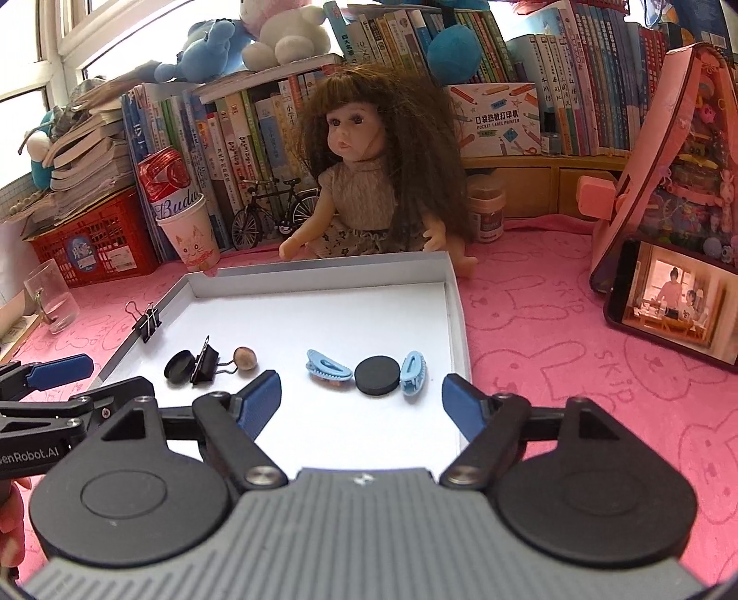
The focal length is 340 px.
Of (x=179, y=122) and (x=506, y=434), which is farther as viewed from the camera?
(x=179, y=122)

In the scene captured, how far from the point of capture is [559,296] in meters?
0.29

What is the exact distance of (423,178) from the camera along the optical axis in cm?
32.5

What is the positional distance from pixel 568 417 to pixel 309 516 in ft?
0.22

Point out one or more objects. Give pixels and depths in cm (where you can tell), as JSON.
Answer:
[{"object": "black disc", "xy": [377, 375], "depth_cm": 23.6}, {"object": "black binder clip", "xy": [205, 365], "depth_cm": 26.1}, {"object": "small black dish", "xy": [179, 367], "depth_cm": 26.3}, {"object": "hazelnut", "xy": [245, 358], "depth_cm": 25.9}, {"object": "phone", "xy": [674, 305]}, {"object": "white tray", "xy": [323, 268], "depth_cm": 34.0}]

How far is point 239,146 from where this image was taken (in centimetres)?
44.1

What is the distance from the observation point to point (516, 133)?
0.37 meters

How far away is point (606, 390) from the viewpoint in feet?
0.63

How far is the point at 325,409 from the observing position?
22.6cm

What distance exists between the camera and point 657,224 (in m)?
0.21

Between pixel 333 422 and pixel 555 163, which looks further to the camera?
pixel 555 163

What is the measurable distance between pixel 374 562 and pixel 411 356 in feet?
0.68

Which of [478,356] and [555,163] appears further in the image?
[555,163]

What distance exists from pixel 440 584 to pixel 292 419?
20.5 centimetres

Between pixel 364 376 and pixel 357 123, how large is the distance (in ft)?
0.78

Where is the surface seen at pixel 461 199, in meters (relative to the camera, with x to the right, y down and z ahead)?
(0.102, -0.100, 0.344)

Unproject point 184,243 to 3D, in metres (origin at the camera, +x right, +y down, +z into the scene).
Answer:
(-0.249, -0.070, 0.424)

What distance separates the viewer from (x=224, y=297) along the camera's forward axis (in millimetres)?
372
